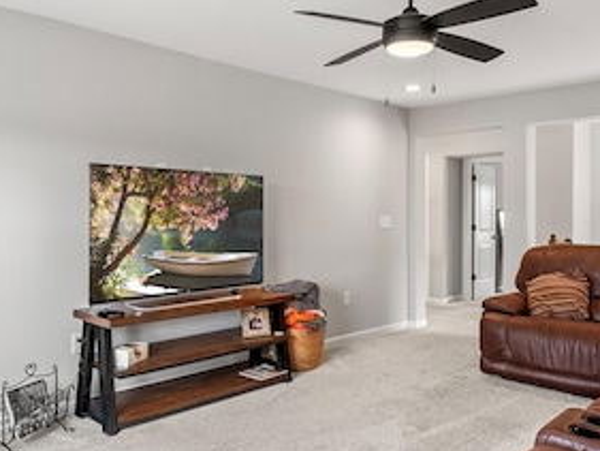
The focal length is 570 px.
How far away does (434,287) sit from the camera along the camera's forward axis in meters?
8.49

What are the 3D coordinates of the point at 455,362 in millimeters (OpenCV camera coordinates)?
(1288, 1141, 4907)

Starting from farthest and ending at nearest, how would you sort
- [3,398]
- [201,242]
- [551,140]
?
[551,140], [201,242], [3,398]

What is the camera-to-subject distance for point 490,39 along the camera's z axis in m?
3.95

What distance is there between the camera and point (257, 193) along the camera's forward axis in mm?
4416

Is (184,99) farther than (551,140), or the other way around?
(551,140)

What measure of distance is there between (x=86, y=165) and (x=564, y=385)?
3559mm

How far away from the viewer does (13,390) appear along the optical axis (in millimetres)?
3111

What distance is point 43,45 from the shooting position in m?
3.38

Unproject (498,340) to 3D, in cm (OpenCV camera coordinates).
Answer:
(146, 85, 438)

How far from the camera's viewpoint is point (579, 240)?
7.15 m

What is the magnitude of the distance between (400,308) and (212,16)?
3.95 metres

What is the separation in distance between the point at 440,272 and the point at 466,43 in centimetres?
573

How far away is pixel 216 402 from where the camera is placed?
3760 mm

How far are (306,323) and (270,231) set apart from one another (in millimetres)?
862

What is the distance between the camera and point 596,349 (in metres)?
3.93

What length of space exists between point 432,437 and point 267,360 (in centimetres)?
168

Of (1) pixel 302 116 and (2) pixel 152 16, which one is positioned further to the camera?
(1) pixel 302 116

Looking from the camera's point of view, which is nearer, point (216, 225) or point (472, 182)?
point (216, 225)

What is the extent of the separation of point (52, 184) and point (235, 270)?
1.45 m

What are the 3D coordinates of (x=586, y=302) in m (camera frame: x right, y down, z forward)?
(2.09, 0.56, 4.36)

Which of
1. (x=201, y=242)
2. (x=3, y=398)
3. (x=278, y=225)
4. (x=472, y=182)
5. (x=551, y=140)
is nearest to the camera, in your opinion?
(x=3, y=398)

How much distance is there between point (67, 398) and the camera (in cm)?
348
